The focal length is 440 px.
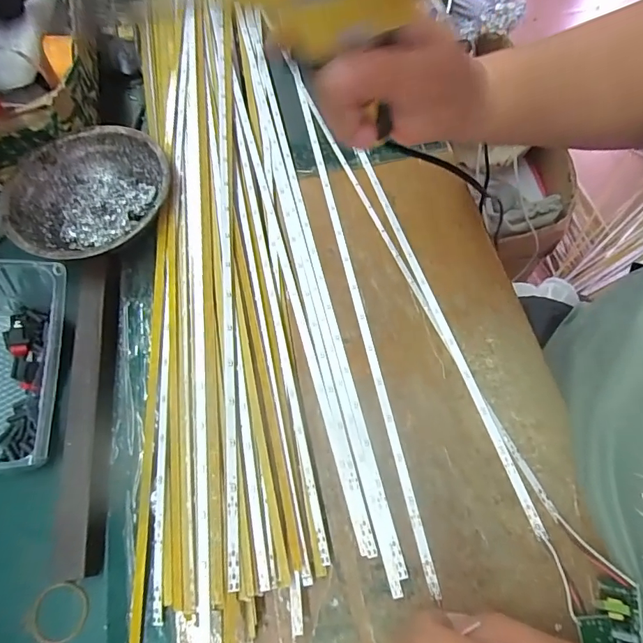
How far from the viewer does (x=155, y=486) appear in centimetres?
27.5

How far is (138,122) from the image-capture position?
42.1cm

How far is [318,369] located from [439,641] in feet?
0.538

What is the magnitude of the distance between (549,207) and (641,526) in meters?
0.604

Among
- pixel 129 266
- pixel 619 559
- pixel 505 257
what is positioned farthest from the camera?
pixel 505 257

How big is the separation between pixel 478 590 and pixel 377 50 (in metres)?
0.294

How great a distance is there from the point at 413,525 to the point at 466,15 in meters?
1.067

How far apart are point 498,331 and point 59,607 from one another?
0.324 meters

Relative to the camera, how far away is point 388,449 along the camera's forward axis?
0.923 feet

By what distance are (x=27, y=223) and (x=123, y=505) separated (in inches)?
9.02

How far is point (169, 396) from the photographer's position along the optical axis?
11.46 inches

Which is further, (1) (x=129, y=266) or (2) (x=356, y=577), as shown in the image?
(1) (x=129, y=266)

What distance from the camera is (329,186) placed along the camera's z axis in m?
0.373

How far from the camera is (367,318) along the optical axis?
1.061 feet

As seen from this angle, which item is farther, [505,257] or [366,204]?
[505,257]

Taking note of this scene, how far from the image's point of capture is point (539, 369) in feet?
0.978

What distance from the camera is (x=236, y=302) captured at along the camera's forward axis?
0.306m

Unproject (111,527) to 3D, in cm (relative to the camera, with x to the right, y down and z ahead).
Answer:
(-13.0, 12.8, 27.3)

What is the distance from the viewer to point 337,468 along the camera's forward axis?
10.90 inches

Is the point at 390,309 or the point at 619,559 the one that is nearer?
the point at 619,559

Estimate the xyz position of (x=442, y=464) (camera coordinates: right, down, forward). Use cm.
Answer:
(7.6, 9.0, 27.7)

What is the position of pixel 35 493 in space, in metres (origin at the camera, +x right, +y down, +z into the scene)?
(-0.184, 0.111, 0.283)

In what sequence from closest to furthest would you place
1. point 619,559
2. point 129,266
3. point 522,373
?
point 619,559, point 522,373, point 129,266
